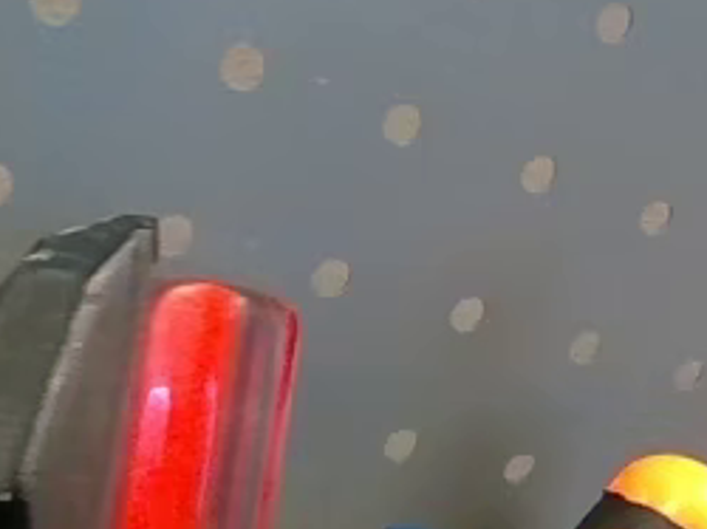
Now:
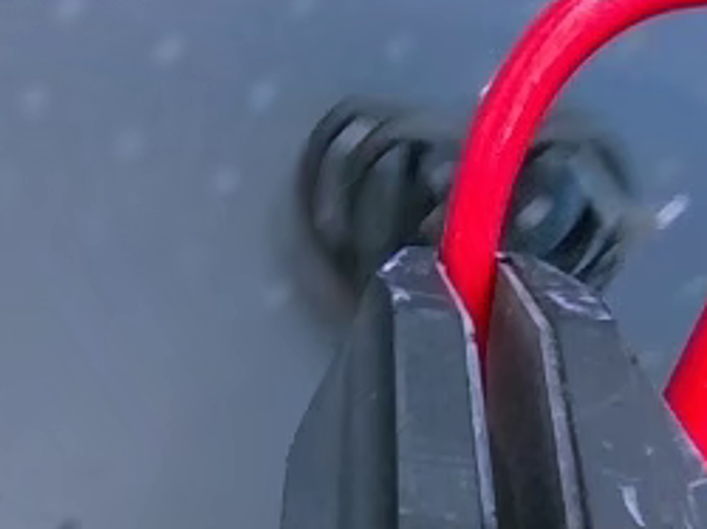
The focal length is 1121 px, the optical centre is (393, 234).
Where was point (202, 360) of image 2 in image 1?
out of view
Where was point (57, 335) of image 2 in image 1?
out of view
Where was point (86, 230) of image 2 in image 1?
out of view
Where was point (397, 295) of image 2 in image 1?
on the gripper
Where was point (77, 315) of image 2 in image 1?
out of view
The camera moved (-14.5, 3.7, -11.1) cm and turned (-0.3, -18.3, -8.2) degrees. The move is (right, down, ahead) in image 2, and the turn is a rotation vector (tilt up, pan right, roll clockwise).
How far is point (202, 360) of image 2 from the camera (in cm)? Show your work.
In image 1: out of view, so can't triangulate
Depth ≈ 29.2 cm
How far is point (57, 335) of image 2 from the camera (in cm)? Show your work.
In image 1: out of view, so can't triangulate
Depth ≈ 28.8 cm
